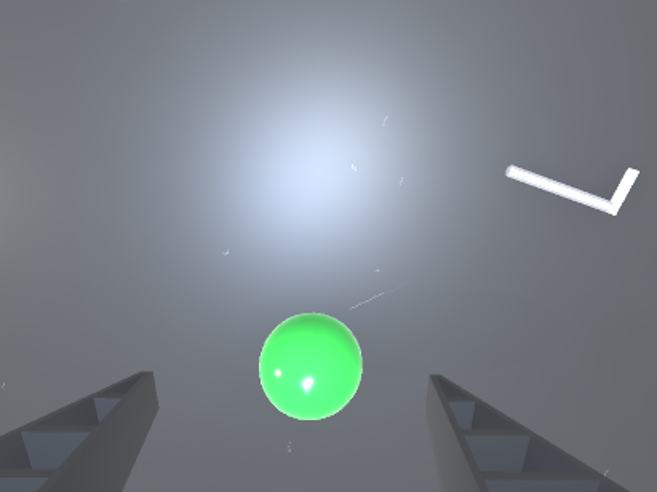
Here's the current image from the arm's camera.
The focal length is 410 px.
straight-line distance the spot at pixel (205, 243) to the ball near (310, 366) ... 2.9 inches
camera range to the ball near (310, 366) ... 6.3 inches
distance camera to the hex key near (576, 192) ... 6.8 inches
the spot at pixel (649, 257) depth estimate ... 7.3 inches
farther of the spot at pixel (272, 83) and the spot at pixel (167, 317) ... the spot at pixel (167, 317)
camera distance difference the spot at pixel (381, 424) vs the spot at pixel (205, 243) ... 1.1 inches
